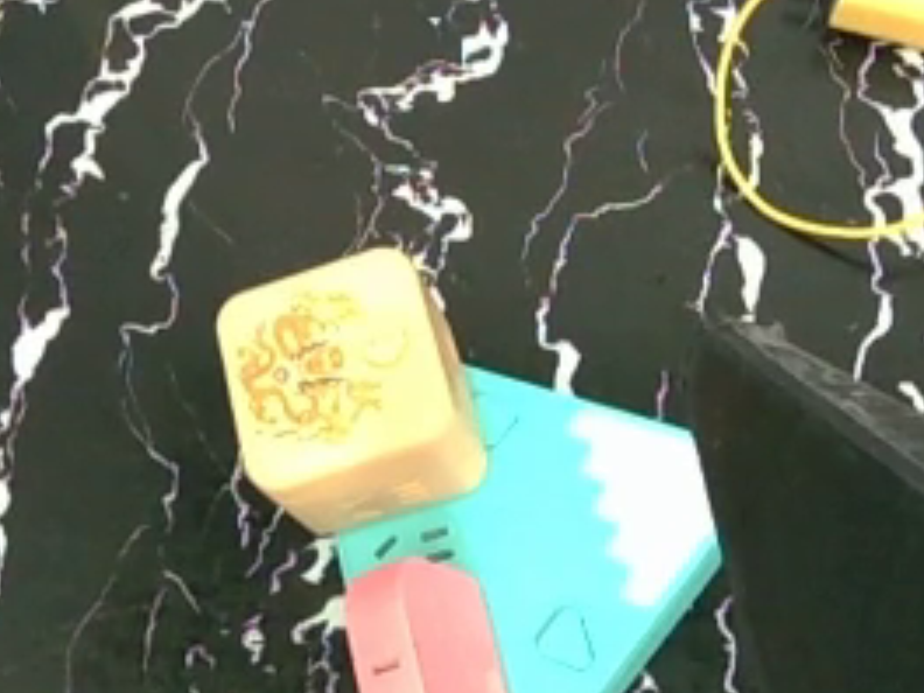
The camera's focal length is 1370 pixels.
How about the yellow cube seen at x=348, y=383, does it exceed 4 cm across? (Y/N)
Y.

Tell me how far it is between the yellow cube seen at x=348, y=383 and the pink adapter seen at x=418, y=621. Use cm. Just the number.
6.1

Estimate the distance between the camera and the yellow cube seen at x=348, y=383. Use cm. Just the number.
35.1

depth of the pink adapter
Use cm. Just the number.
32.5

